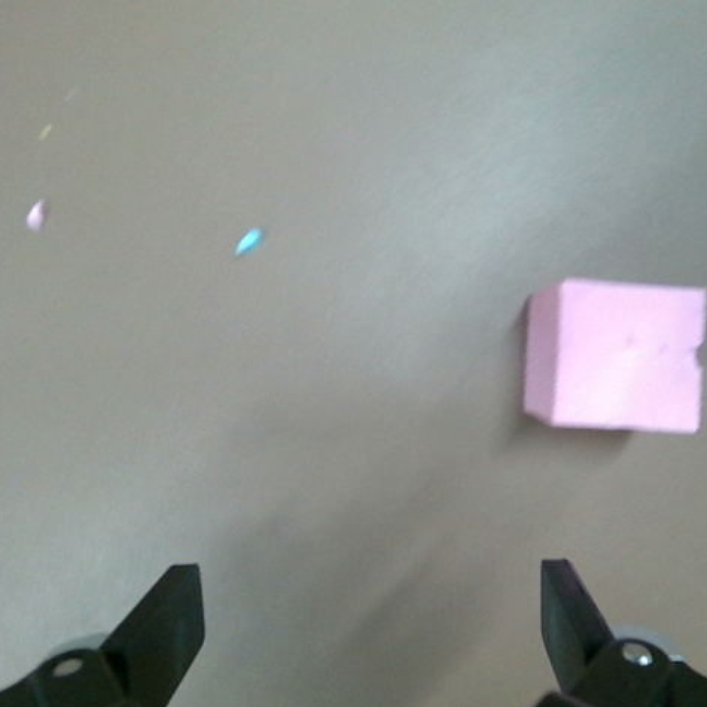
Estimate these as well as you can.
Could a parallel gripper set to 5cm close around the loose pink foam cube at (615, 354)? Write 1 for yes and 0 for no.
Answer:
0
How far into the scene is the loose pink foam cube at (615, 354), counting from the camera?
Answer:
It's roughly 0.241m from the lens.
